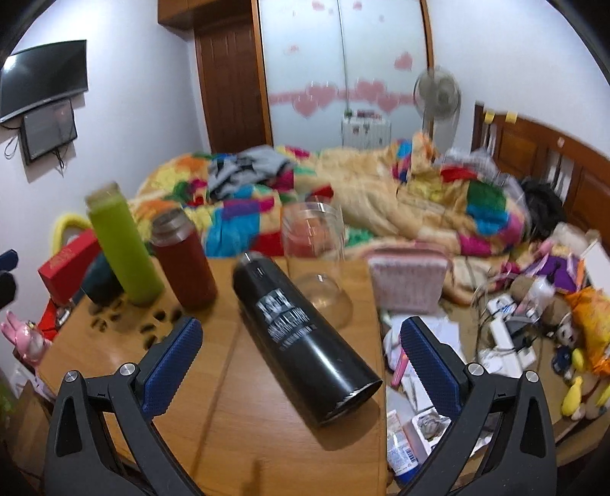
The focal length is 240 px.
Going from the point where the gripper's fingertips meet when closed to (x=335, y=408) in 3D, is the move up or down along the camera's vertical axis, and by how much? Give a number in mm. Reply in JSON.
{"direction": "down", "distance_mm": 69}

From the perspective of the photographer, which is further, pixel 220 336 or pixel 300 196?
pixel 300 196

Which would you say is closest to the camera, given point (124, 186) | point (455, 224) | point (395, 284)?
point (395, 284)

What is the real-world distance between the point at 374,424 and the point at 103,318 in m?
0.403

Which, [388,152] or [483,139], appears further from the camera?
[483,139]

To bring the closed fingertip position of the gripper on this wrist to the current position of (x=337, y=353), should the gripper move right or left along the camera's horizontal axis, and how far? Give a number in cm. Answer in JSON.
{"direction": "right", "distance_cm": 2.7}

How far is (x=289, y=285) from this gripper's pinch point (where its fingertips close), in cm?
10.7

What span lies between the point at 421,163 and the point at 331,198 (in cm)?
38.1

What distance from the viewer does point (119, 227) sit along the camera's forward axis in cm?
23.5

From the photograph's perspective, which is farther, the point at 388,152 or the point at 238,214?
the point at 388,152

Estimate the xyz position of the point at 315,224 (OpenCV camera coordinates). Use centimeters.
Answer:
(1.7, -2.9, 23.8)

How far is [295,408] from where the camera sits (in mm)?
182

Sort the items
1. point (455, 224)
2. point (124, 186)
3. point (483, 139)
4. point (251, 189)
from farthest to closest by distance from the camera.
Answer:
point (124, 186) > point (483, 139) > point (251, 189) > point (455, 224)

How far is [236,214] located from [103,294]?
37.4 cm

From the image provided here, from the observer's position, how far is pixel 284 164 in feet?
2.654

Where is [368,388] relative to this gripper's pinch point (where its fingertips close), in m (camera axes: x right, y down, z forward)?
(0.048, 0.060, 0.015)

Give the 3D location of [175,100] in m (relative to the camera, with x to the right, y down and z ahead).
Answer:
(-1.334, -1.637, 1.875)

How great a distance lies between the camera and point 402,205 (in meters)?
0.600

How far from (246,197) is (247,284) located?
19.94 inches

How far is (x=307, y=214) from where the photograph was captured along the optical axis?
0.249m

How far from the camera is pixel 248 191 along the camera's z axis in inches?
28.17

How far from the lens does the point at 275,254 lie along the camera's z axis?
550mm

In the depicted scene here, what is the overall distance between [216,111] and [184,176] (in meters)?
2.014

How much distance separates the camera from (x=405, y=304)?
0.457 m

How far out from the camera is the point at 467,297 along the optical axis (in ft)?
1.510

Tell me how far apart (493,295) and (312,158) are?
0.964 metres

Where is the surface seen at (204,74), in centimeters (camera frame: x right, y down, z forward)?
(-115.0, -215.6, 207.2)
